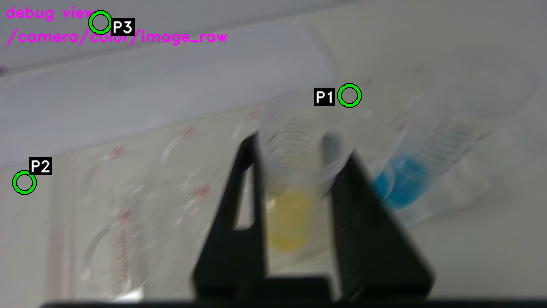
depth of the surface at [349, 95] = 0.263 m
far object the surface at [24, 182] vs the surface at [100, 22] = The surface at [100, 22]
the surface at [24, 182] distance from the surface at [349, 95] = 0.280 m
